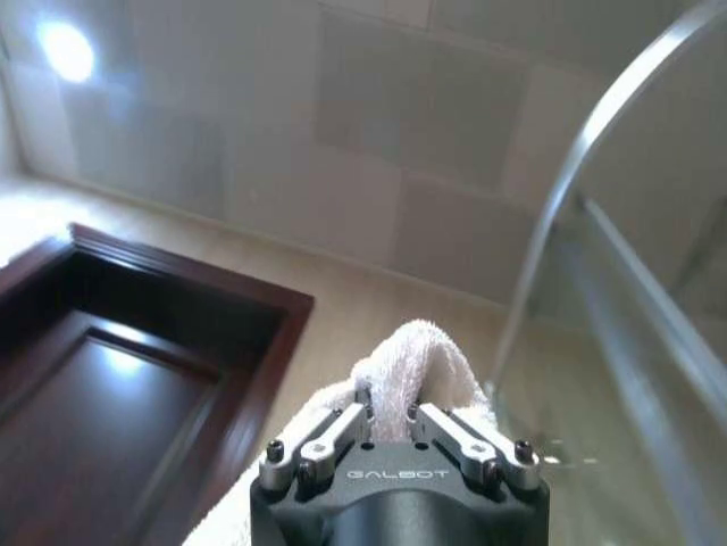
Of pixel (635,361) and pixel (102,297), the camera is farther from pixel (102,297).
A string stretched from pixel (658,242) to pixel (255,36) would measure 128 centimeters.
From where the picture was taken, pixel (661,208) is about 107 centimeters away.
